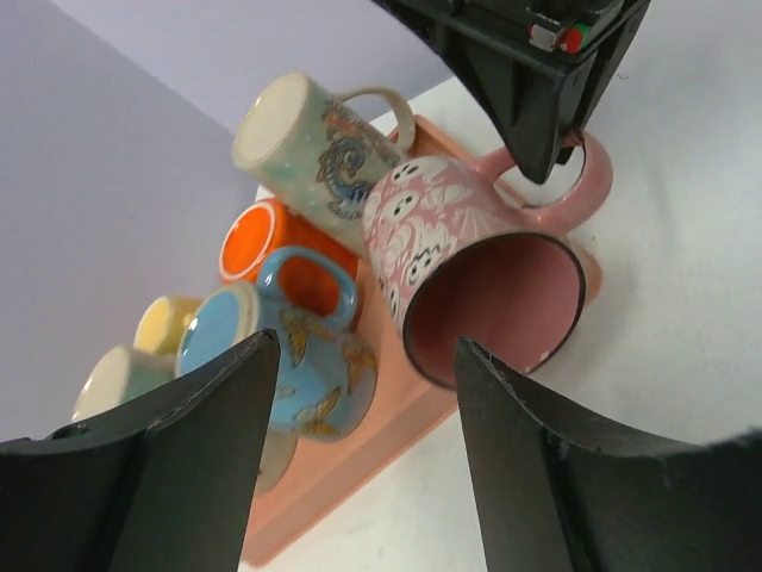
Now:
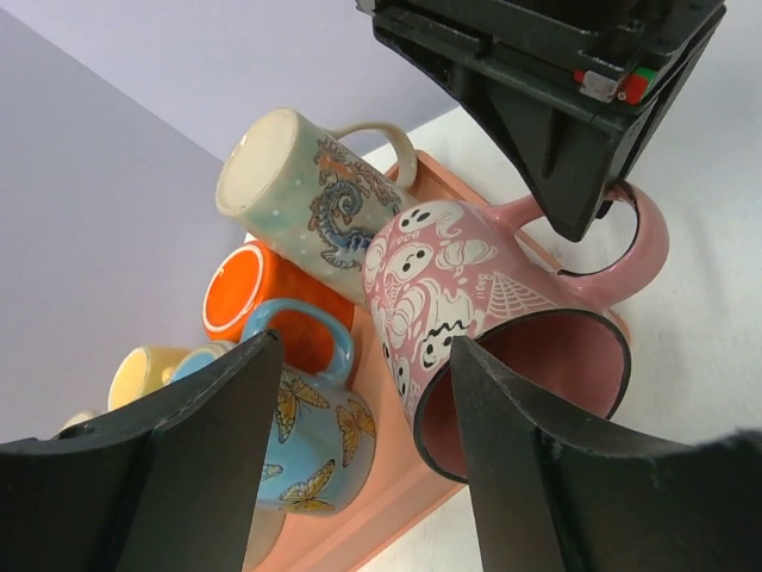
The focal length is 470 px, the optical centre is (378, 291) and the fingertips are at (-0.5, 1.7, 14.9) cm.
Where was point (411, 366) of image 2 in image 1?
[399, 288]
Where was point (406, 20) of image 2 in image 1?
out of view
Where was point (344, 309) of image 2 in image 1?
[348, 259]
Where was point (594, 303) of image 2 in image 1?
[552, 230]
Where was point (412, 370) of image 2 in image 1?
[400, 290]
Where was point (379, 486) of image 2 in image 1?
[378, 414]
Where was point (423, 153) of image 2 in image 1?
[421, 117]
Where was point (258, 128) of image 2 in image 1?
[272, 89]
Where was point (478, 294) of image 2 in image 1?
[453, 225]
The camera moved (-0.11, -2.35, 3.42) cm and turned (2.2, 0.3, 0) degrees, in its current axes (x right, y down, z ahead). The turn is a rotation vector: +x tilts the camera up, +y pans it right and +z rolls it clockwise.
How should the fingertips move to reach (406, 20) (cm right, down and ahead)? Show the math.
Match in image 1: out of view, so can't triangulate
Estimated depth ≈ 15.8 cm
Right of the camera = (x - centre x) × depth / focal length = (406 - 378) × 15.8 / 470 = 0.9 cm
Down from the camera = (y - centre y) × depth / focal length = (20 - 291) × 15.8 / 470 = -9.1 cm
From the fingertips = (right, down, depth) - fingertips = (0.9, -9.1, 15.8) - (-0.5, 1.7, 14.9) = (1.4, -10.8, 0.9) cm
Is that point where the fingertips would close? no
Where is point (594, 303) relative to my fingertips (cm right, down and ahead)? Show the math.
Match in image 1: (552, 230)
Lens distortion: small
With the camera's turn undone = (552, 230) rotated by (-2.2, -0.3, 0) degrees = (548, 248)
Parallax in y = 248 - 303 = -55 px
Pixels from centre = 248 - 291 = -43 px
Depth = (focal length × move down - pixels from centre × move ahead) / parallax = (470 × (-2.35) - (-43) × 3.42) / (-55) = (-1104.5 - (-147.06)) / (-55) = -957.44 / (-55) = 17.4 cm
Right of the camera = (x - centre x) × depth / focal length = (594 - 378) × 17.4 / 470 = 8.0 cm
Down from the camera = (y - centre y) × depth / focal length = (303 - 291) × 17.4 / 470 = 0.4 cm
From the fingertips = (right, down, depth) - fingertips = (8.0, 0.4, 17.4) - (-0.5, 1.7, 14.9) = (8.5, -1.3, 2.5) cm
Is that point where the fingertips would close? no
